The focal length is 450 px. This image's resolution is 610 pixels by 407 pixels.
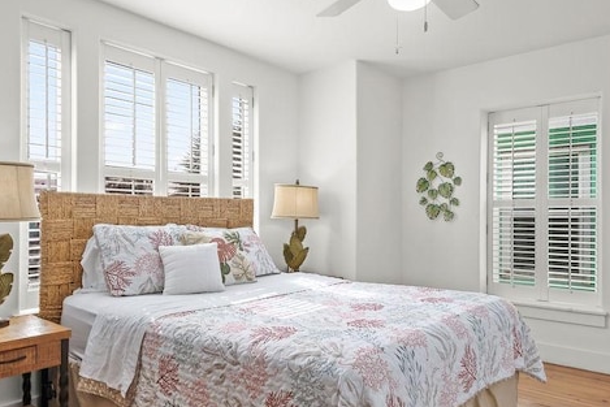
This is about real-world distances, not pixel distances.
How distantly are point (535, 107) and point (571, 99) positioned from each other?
309 mm

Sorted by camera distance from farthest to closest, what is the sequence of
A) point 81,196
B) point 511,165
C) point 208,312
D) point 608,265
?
1. point 511,165
2. point 608,265
3. point 81,196
4. point 208,312

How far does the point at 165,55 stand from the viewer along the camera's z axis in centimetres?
353

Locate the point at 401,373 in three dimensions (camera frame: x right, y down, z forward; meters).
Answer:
(0.34, 0.60, 1.55)

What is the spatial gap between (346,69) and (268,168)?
47.0 inches

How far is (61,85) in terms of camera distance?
3004mm

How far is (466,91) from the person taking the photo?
4.29m

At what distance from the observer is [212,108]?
3.91 meters

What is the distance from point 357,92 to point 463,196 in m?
1.44

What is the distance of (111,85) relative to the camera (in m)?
3.24

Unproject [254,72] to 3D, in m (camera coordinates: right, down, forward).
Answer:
(-0.47, -1.23, 4.23)

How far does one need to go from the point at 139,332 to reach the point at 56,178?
1423mm

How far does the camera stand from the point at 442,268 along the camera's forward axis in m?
4.41

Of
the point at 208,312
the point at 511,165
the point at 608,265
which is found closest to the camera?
the point at 208,312

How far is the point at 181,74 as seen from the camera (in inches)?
145

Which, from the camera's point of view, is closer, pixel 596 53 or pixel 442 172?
pixel 596 53

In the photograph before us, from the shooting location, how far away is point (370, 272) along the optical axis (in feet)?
14.1

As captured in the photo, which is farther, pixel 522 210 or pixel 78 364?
pixel 522 210

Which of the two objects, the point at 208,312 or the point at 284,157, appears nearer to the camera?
the point at 208,312

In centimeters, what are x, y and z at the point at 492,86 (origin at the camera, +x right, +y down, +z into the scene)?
(175, -109, 413)

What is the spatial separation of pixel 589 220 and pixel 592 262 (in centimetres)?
35

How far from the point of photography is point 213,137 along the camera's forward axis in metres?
3.90

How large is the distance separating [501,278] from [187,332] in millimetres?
3260
